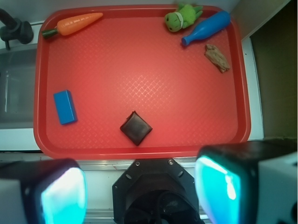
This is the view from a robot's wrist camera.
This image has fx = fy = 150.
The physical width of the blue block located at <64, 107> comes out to 34mm.
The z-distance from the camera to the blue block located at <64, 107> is 284mm.
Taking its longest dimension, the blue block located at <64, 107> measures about 62mm.
